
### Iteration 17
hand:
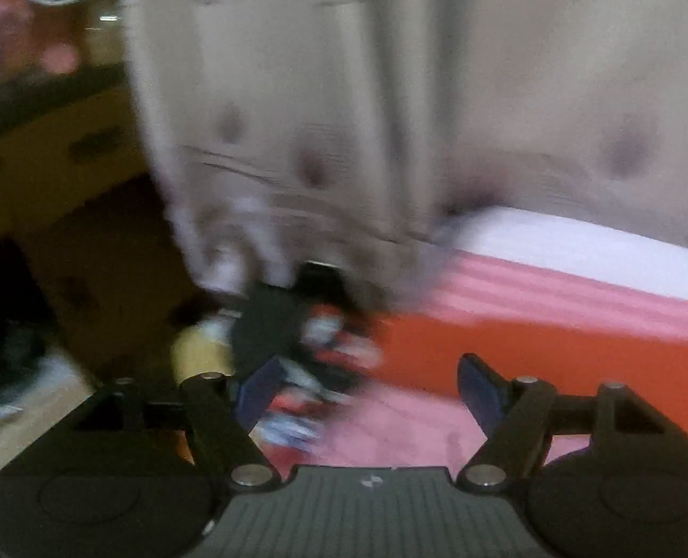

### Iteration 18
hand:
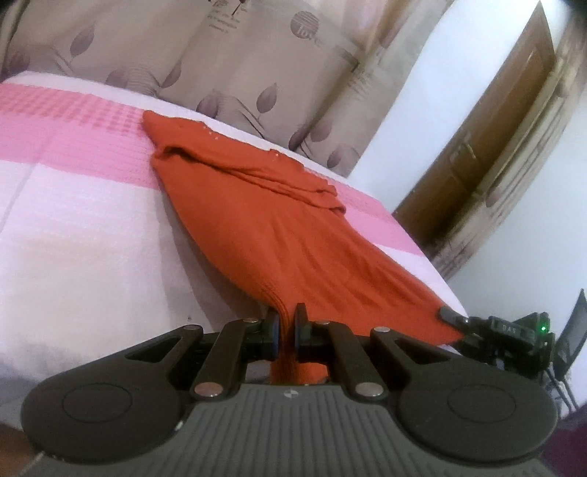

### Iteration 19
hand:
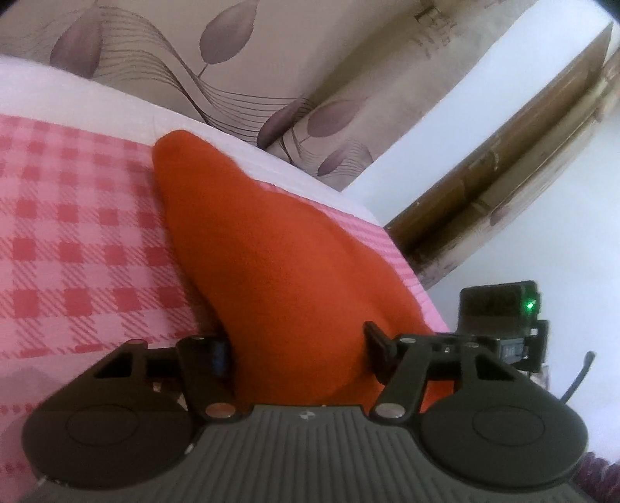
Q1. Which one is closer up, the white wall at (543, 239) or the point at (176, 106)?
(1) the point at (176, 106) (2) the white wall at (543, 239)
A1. 1

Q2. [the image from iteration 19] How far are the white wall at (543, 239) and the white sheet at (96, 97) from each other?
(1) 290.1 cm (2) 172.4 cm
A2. 2

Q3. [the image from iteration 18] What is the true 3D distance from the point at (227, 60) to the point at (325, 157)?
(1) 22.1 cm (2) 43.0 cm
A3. 2

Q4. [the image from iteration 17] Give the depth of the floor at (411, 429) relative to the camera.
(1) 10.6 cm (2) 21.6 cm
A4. 2

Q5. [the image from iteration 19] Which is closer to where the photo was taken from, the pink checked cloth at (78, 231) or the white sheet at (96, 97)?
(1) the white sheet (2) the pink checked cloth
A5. 2

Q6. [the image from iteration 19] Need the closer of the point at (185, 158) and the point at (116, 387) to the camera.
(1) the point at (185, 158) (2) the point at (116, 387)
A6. 2

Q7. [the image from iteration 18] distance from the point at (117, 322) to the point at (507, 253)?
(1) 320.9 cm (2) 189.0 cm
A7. 2

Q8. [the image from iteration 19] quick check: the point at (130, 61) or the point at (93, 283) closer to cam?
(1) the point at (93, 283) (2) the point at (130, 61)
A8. 1

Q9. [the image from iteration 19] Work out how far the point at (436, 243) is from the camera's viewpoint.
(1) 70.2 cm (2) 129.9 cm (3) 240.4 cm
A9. 2

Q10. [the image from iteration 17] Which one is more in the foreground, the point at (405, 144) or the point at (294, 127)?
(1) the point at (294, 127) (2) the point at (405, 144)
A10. 2

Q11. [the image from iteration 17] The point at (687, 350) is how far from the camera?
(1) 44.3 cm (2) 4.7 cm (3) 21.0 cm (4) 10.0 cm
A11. 3

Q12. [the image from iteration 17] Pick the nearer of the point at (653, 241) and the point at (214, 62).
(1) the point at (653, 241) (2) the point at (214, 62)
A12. 1

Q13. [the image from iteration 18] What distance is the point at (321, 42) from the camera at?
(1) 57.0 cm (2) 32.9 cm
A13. 1

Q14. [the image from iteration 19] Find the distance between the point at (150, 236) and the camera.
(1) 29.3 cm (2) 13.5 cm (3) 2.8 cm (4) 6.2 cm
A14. 2

